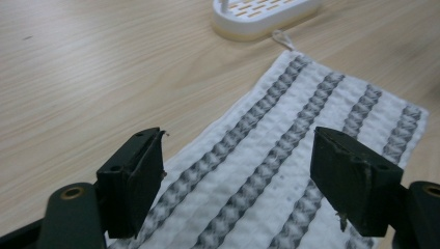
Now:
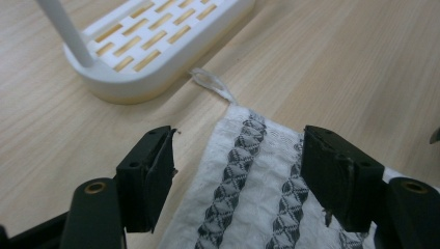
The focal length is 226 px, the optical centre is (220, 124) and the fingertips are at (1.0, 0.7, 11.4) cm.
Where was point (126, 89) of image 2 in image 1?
[237, 27]
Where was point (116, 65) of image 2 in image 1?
[237, 13]
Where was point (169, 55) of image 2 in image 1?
[266, 15]
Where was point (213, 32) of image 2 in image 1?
[291, 13]
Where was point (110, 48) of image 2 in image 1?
[236, 6]
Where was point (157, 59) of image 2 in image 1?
[259, 15]
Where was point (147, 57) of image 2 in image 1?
[254, 13]
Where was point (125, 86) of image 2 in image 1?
[238, 25]
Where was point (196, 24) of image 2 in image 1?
[283, 5]
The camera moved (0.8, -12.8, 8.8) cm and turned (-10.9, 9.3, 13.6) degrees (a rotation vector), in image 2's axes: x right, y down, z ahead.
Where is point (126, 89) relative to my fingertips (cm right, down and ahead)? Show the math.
Match in image 1: (237, 27)
Lens distortion: small
Without the rotation = (237, 27) rotated by (10.9, -9.3, -13.6) degrees = (169, -27)
Disparity in y = -27 - 89 = -116 px
Pixels from centre = -27 - 124 = -151 px
Depth = (focal length · move down - pixels from centre · move ahead) / disparity = (226 · (-12.8) - (-151) · 8.8) / (-116) = (-2892.8 - (-1328.8)) / (-116) = -1564 / (-116) = 13.5 cm
Right of the camera = (x - centre x) · depth / focal length = (126 - 220) · 13.5 / 226 = -5.6 cm
Down from the camera = (y - centre y) · depth / focal length = (89 - 124) · 13.5 / 226 = -2.1 cm
Offset = (right, down, depth) - fingertips = (-5.6, -2.1, 13.5) - (1.0, 0.7, 11.4) = (-6.6, -2.8, 2.1) cm
Is that point where the fingertips would close? no
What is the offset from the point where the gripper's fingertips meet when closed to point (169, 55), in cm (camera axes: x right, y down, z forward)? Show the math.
Match in image 1: (266, 15)
Lens distortion: small
Without the rotation = (266, 15) rotated by (10.9, -9.3, -13.6) degrees = (197, -47)
Disparity in y = -47 - 55 = -102 px
Pixels from centre = -47 - 124 = -171 px
Depth = (focal length · move down - pixels from centre · move ahead) / disparity = (226 · (-12.8) - (-171) · 8.8) / (-102) = (-2892.8 - (-1504.8)) / (-102) = -1388 / (-102) = 13.6 cm
Right of the camera = (x - centre x) · depth / focal length = (169 - 220) · 13.6 / 226 = -3.1 cm
Down from the camera = (y - centre y) · depth / focal length = (55 - 124) · 13.6 / 226 = -4.2 cm
Offset = (right, down, depth) - fingertips = (-3.1, -4.2, 13.6) - (1.0, 0.7, 11.4) = (-4.1, -4.9, 2.2) cm
Is that point where the fingertips would close? no
